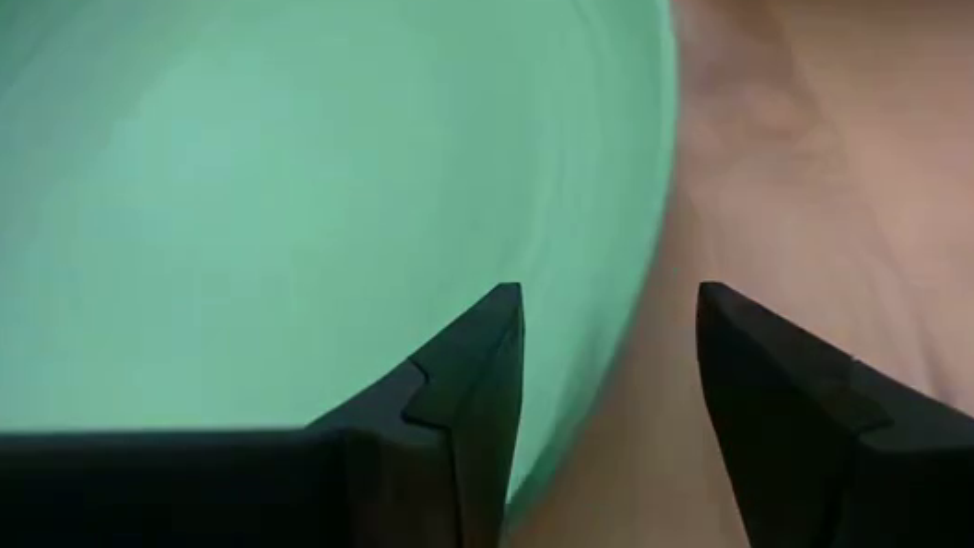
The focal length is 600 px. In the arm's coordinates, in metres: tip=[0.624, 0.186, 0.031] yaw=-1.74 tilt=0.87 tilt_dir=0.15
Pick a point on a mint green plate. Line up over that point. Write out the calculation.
Mint green plate: pixel (320, 83)
Spot straight below the gripper: (633, 340)
Error right in the picture ≈ -0.089 m
Error up in the picture ≈ 0.084 m
Picture right, in the arm's axes = (cos(yaw), sin(yaw)) = (cos(-1.74), sin(-1.74)) = (-0.168, -0.986)
Picture up, in the arm's axes = (-sin(yaw), cos(yaw)) = (0.986, -0.168)
Move = error right × picture right + error up × picture up = -0.089 × (-0.168, -0.986) + 0.084 × (0.986, -0.168) = (0.098, 0.074) m
Target = tip + move = (0.624, 0.186) + (0.098, 0.074) = (0.722, 0.260) m
Length of the move = √(0.098² + 0.074²) = 0.123 m
Already lined up (within 0.02 m)? 0.123 ≥ 0.02, so no
